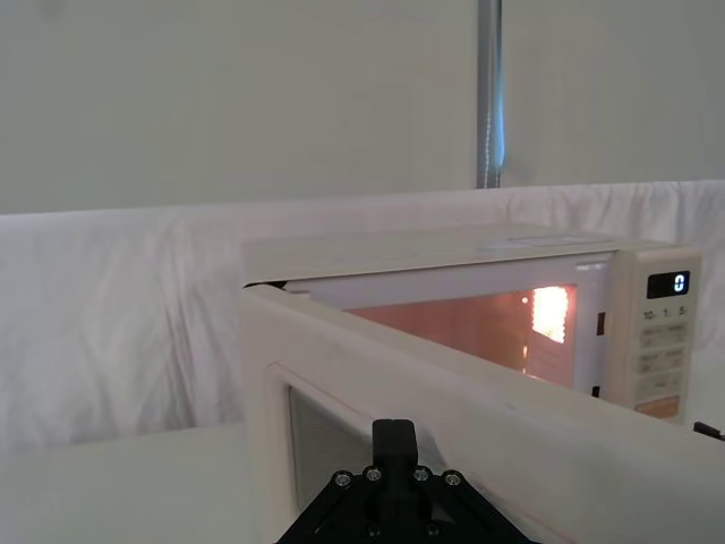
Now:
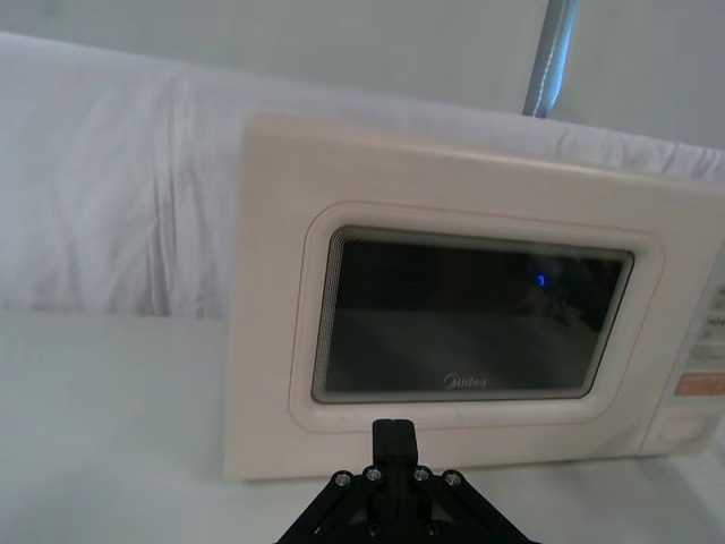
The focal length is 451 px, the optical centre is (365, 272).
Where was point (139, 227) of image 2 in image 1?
[158, 351]
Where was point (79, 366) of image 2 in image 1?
[128, 491]
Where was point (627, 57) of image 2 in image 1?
[555, 113]
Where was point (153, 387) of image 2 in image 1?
[195, 498]
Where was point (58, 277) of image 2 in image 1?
[91, 409]
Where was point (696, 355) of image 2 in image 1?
[646, 384]
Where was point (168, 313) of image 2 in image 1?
[193, 423]
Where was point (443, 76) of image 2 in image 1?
[400, 160]
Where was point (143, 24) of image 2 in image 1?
[134, 170]
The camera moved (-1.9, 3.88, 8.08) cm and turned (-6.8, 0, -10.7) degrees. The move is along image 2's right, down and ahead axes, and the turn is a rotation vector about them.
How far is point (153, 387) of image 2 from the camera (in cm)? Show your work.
Same point in image 1: (195, 498)
Lens distortion: small
With the camera's turn undone = (195, 498) rotated by (6.8, 0, 10.7) degrees = (170, 402)
Parallax in x = 170 − 153 = 17 px
Pixels from centre = 170 − 365 = -195 px
Depth = (focal length × move right − pixels from centre × move ahead) ÷ parallax = (451 × (-1.9) − (-195) × 8.08) ÷ 17 = (-856.9 − (-1575.6)) ÷ 17 = 718.7 ÷ 17 = 42.3 cm
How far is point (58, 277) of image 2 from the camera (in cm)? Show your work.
Same point in image 1: (91, 409)
Lens distortion: small
With the camera's turn undone = (91, 409) rotated by (6.8, 0, 10.7) degrees = (82, 301)
Parallax in x = 82 − 58 = 24 px
Pixels from centre = 82 − 365 = -283 px
Depth = (focal length × move right − pixels from centre × move ahead) ÷ parallax = (451 × (-1.9) − (-283) × 8.08) ÷ 24 = (-856.9 − (-2286.64)) ÷ 24 = 1429.74 ÷ 24 = 59.6 cm
